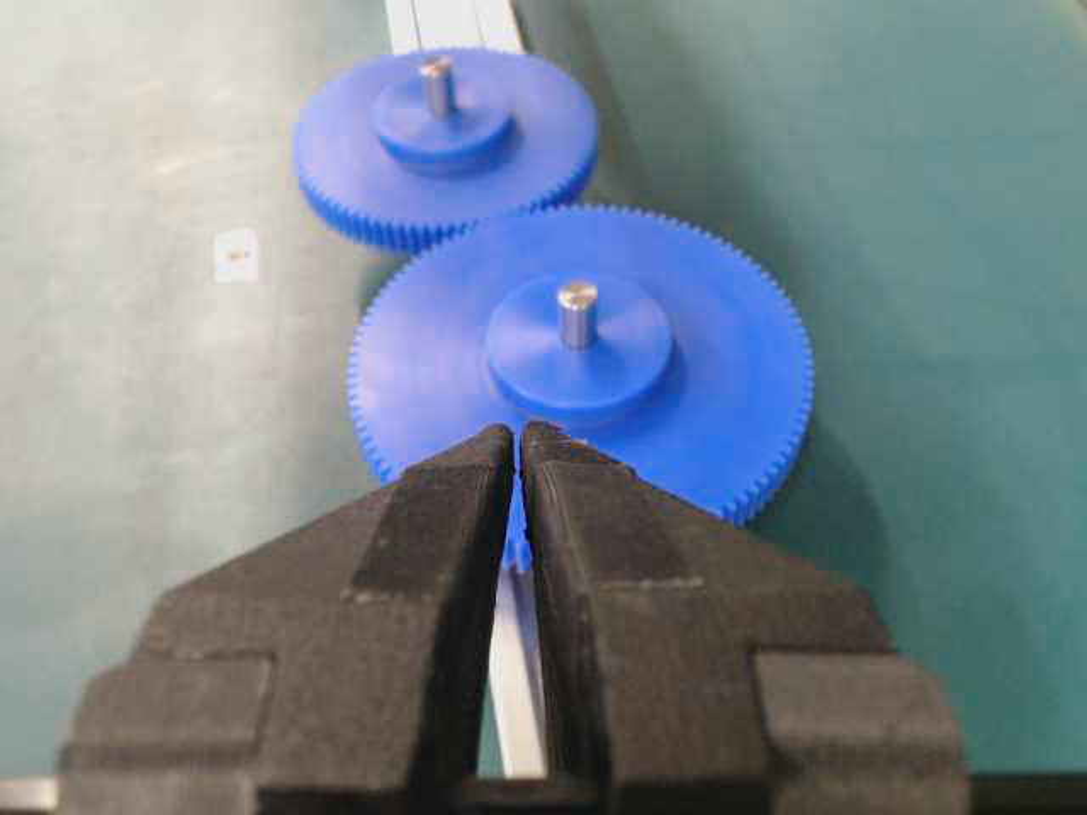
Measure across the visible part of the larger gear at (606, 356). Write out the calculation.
Physical span ~ 14.8 cm
Edge pixels: (358, 328), (812, 380)
Span in the image = sqrt((812 - 358)**2 + (380 - 328)**2) = 457 px
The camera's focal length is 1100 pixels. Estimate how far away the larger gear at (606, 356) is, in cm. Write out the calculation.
Distance from the camera = focal length * physical span / span in the image = 1100 * 14.8 / 457 = 35.6 cm
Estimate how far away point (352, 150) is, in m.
0.428
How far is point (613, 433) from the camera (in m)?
0.337
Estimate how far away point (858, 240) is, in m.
0.461
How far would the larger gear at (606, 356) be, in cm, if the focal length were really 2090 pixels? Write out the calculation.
Distance from the camera = focal length * physical span / span in the image = 2090 * 14.8 / 457 = 67.7 cm
